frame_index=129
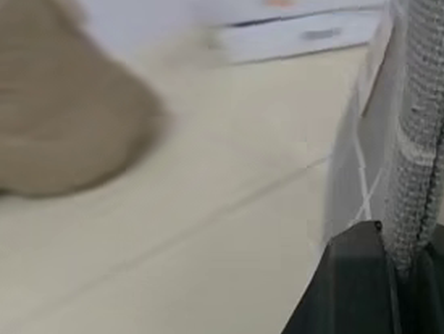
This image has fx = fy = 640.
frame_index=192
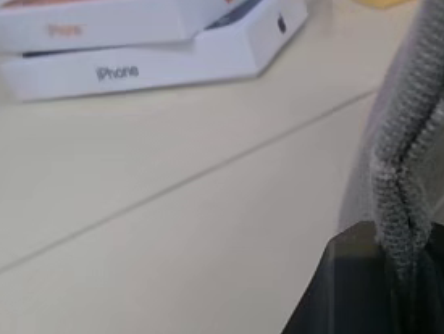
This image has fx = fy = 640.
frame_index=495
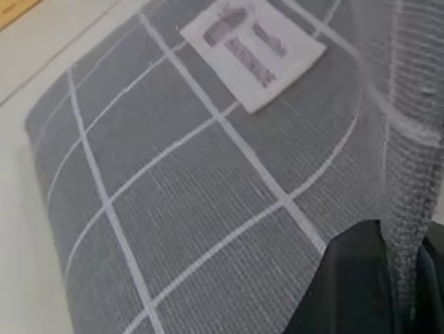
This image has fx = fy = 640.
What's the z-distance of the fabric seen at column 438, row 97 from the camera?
74 millimeters.
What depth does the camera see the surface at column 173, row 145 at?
183 millimeters.
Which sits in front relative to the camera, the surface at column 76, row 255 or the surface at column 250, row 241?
The surface at column 250, row 241.
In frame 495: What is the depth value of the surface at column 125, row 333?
141 millimeters.
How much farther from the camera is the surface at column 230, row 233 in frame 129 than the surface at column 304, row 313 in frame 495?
227 millimeters.
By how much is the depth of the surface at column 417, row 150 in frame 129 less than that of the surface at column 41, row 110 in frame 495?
189 millimeters.
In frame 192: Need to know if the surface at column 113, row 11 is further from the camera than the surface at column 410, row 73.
Yep.
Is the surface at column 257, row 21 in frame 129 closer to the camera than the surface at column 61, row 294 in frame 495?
Nope.
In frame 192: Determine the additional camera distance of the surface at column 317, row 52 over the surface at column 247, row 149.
83 millimeters.
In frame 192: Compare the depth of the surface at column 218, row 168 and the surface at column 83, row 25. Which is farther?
The surface at column 83, row 25.
